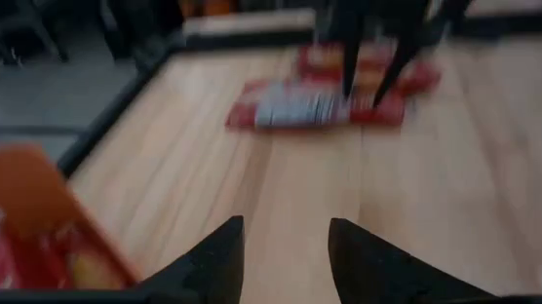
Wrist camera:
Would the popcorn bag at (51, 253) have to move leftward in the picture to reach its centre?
No.
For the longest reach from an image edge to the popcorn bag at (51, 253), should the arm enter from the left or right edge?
Right.
